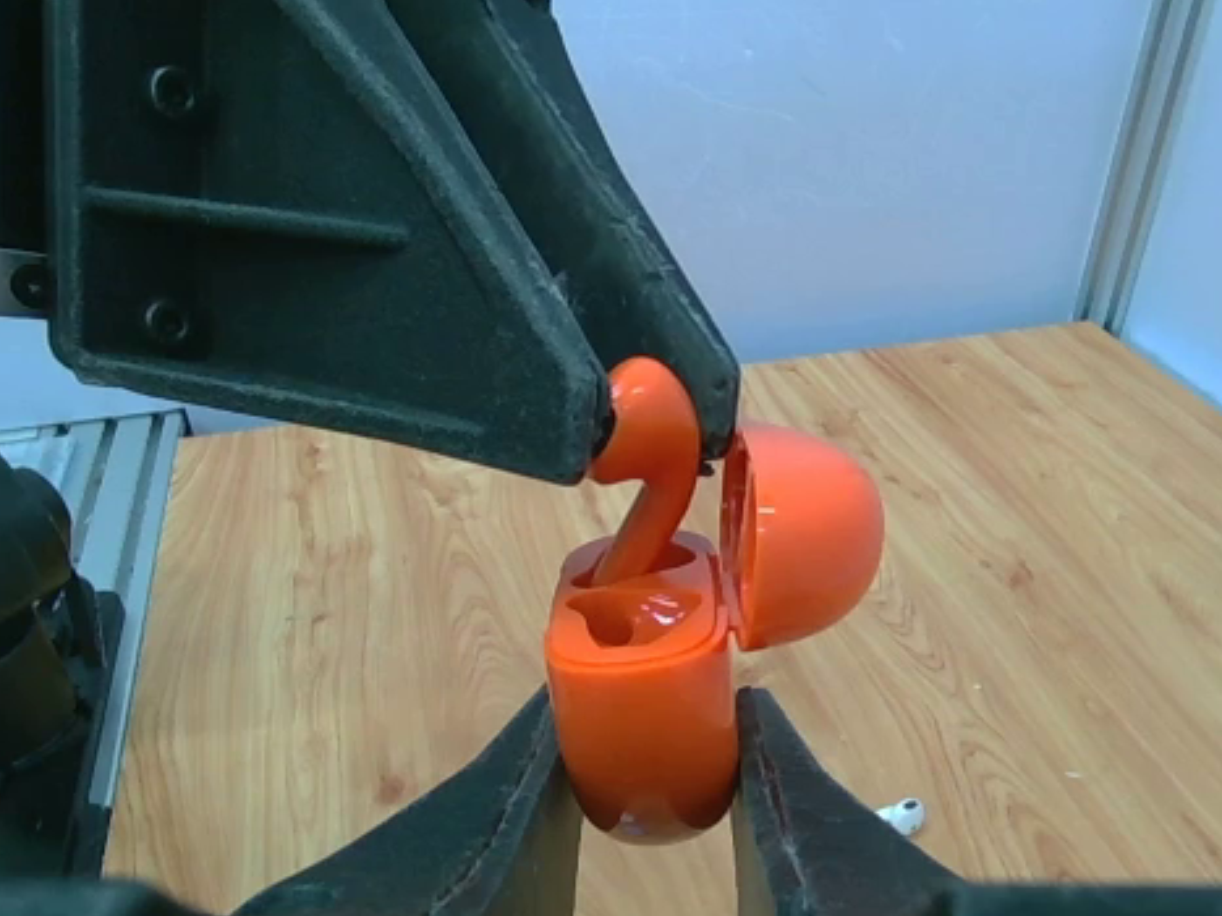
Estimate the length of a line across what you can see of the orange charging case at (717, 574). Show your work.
Real size ≈ 4.9 cm
Endpoints: (646, 842), (757, 424)
Apparent size = √((757 − 646)² + (842 − 424)²) = 432 px
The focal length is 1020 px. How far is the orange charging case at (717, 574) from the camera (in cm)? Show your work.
Depth = focal length × real size ÷ apparent size = 1020 × 4.9 ÷ 432 = 11.6 cm
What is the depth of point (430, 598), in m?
0.551
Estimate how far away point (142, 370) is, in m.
0.134
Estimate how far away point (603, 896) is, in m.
0.405
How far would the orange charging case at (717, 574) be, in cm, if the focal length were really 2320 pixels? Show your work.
Depth = focal length × real size ÷ apparent size = 2320 × 4.9 ÷ 432 = 26.3 cm
